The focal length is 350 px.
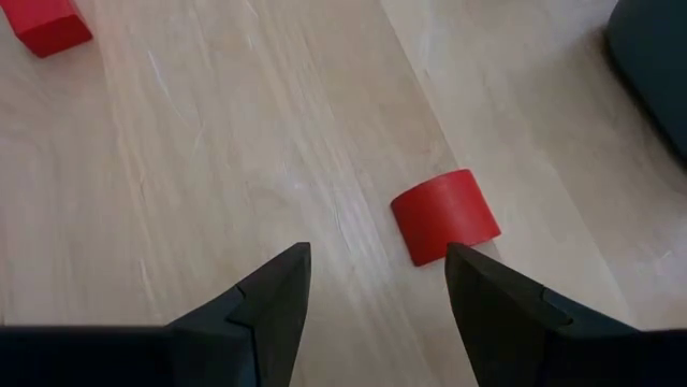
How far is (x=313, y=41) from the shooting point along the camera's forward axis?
173 millimetres

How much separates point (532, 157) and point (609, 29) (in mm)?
94

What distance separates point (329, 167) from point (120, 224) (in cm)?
8.7

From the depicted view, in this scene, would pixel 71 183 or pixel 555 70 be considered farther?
pixel 555 70

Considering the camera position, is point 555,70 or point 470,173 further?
point 555,70

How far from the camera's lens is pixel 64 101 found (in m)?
0.149

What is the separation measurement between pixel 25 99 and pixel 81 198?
54 mm

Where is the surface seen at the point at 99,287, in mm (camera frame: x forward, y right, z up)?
(128, -92, -34)

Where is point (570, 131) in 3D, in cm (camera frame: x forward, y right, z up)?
(17.4, 11.4, 3.2)

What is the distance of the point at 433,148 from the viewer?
162 mm

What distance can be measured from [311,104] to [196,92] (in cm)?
5.2

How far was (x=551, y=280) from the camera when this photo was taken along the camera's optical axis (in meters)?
0.148

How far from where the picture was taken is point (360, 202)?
150 millimetres

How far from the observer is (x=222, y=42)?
167 mm

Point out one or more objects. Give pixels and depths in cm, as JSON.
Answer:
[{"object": "block", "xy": [444, 216], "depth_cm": 13.1}]

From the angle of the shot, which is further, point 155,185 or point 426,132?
point 426,132

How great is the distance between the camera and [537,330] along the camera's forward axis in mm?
61

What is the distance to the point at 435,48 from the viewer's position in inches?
7.11
